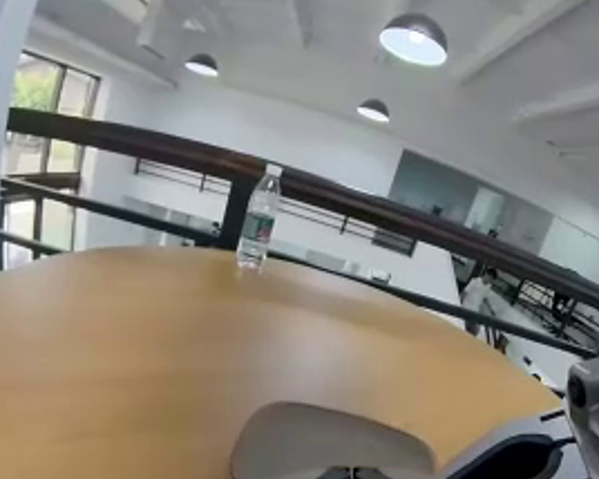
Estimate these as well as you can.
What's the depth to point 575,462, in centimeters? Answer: roughly 10.7 cm
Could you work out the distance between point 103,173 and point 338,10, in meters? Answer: roughly 4.509 m
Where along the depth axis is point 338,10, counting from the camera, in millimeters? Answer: roughly 4551 mm
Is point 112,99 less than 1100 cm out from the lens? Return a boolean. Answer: true
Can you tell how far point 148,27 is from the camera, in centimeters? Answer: roughly 339.1 cm
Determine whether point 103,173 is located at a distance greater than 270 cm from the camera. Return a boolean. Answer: true
